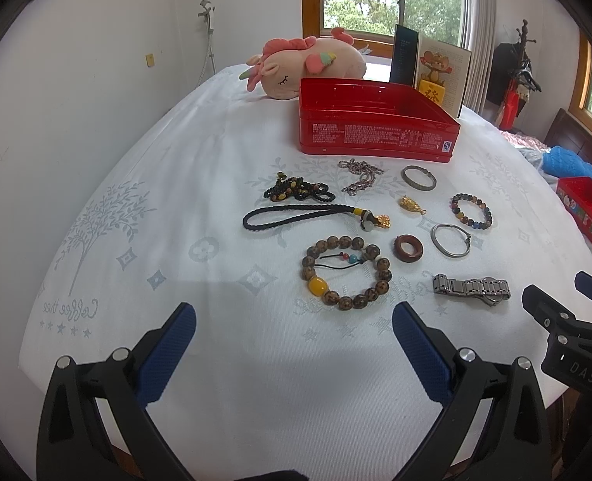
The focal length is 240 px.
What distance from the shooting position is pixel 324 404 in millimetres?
134

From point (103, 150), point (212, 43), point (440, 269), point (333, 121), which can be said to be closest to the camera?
point (440, 269)

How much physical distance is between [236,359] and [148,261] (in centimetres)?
14.6

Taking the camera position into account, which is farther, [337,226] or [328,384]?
[337,226]

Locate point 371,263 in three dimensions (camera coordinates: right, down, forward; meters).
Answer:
(0.067, 0.021, 0.206)

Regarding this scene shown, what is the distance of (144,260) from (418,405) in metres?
0.29

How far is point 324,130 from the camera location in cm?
29.7

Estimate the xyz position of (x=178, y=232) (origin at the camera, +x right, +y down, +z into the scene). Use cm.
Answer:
(-13.1, -0.8, 24.4)

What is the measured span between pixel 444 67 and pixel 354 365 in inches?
25.35

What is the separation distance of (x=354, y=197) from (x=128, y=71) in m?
1.44

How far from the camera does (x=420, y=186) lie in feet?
0.89

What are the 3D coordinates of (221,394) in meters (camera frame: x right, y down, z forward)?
(-0.054, 0.111, 0.140)

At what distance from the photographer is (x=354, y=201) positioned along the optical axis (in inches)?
10.17

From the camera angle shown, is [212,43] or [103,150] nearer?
[103,150]

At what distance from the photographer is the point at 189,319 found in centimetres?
10.0

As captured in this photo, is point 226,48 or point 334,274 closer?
point 334,274

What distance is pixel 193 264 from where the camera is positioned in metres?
0.21

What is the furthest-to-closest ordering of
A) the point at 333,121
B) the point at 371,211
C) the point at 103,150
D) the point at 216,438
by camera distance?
the point at 103,150 > the point at 333,121 > the point at 371,211 > the point at 216,438

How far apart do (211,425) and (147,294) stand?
136 millimetres

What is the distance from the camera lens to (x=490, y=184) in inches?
11.17

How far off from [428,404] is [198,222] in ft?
0.92

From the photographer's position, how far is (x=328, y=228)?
23.6 centimetres

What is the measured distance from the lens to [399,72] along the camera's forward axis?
15.77 inches
